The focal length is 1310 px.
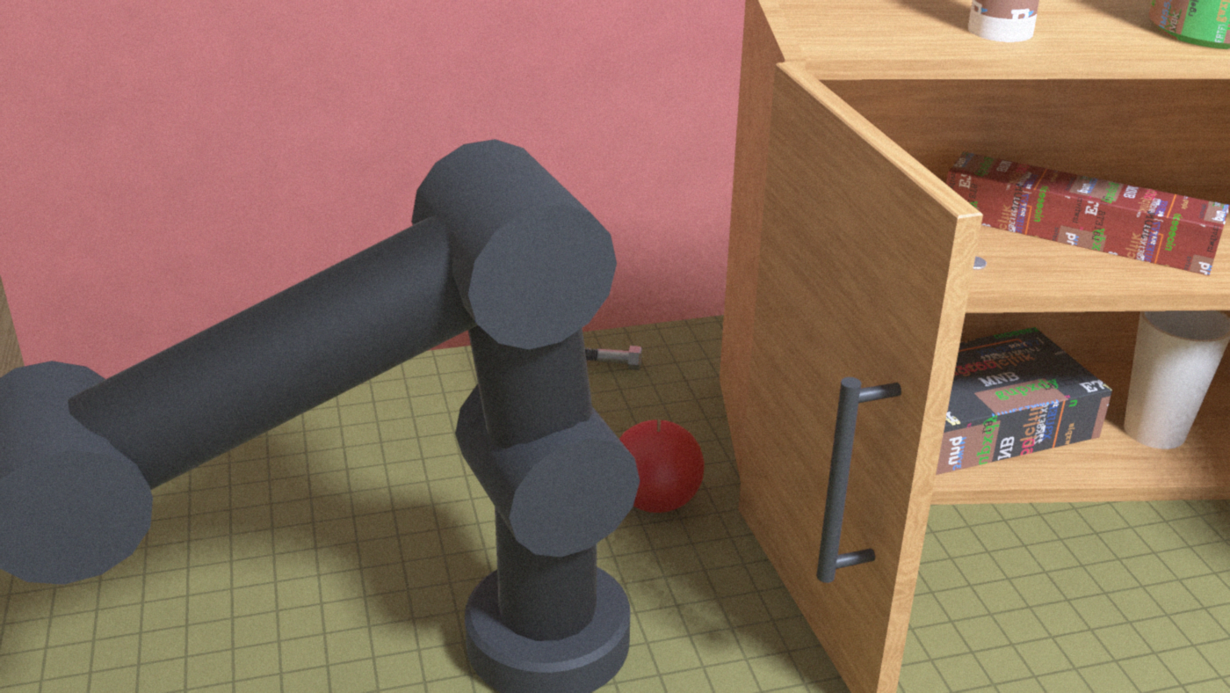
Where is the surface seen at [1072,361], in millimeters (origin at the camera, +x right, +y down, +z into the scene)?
(380, 13, 1091)

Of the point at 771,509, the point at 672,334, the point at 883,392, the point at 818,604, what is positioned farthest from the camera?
the point at 672,334

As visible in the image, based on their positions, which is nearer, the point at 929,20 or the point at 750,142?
the point at 929,20

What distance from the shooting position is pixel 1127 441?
107.9 cm

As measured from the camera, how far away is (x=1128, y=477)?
1.039 m

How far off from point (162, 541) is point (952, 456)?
0.608 meters

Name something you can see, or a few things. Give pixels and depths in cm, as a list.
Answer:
- cup (1172, 373): 102.7 cm

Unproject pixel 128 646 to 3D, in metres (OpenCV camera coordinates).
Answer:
(-0.328, 0.202, 0.885)

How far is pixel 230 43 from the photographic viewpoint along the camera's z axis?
136.8 cm

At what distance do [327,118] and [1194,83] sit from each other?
870 millimetres

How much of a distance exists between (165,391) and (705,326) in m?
0.652

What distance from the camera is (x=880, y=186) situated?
714 mm

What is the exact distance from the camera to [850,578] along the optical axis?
2.721 feet

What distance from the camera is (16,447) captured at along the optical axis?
26.12 inches

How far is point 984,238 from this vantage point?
3.293 feet

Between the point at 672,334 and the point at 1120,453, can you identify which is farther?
the point at 672,334

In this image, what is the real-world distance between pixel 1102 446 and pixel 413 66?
2.663 ft

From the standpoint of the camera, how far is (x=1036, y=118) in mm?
1053
